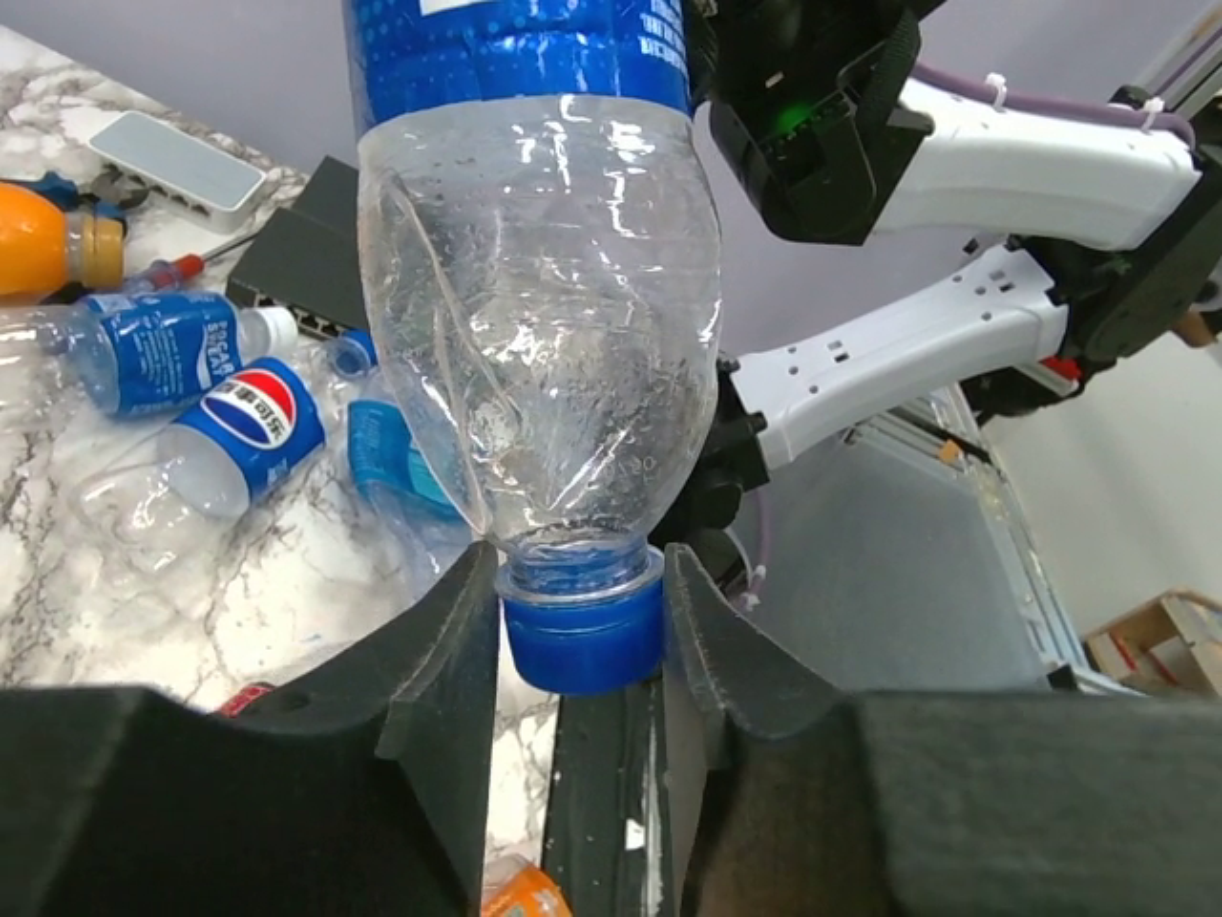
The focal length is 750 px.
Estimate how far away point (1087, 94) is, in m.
0.616
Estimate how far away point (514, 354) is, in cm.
11.2
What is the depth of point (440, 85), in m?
0.108
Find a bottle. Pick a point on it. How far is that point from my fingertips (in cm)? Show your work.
Where the fingertips would meet: at (583, 562), depth ≈ 14.9 cm
Bottle: at (537, 220), depth ≈ 11.0 cm
Ahead = object depth - fingertip depth = 11.0 - 14.9 = -3.9 cm
Right of the fingertips ≈ -0.5 cm
Down from the fingertips ≈ -5.5 cm
Straight-line distance = √(ahead² + right² + down²) = √((-3.9)² + (-0.5)² + (-5.5)²) = 6.8 cm
